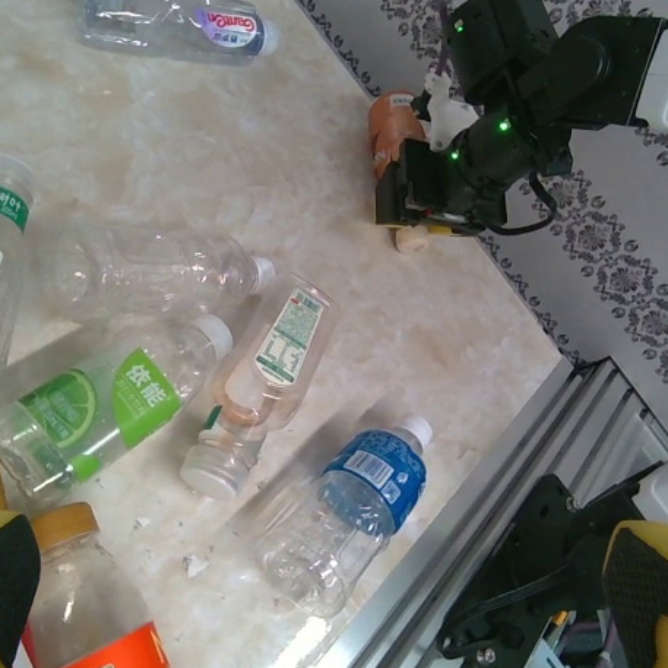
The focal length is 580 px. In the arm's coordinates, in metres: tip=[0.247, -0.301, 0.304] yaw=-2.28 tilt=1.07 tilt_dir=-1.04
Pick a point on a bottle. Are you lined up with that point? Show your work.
Bottle: at (344, 519)
Going straight down, the gripper lands at: (56, 622)
Gap right in the picture ≈ 0.158 m
Gap up in the picture ≈ 0.065 m
Picture right, in the arm's axes = (cos(yaw), sin(yaw)) = (cos(-2.28), sin(-2.28)) = (-0.651, -0.759)
Picture up, in the arm's axes = (-sin(yaw), cos(yaw)) = (0.759, -0.651)
Move = gap right * picture right + gap up * picture up = 0.158 * (-0.651, -0.759) + 0.065 * (0.759, -0.651) = (-0.054, -0.162) m
Goal = tip + move = (0.247, -0.301) + (-0.054, -0.162) = (0.193, -0.463) m
Length of the move = sqrt((-0.054)^2 + (-0.162)^2) = 0.171 m
Lined up (within 0.02 m)? 0.171 >= 0.02, so no
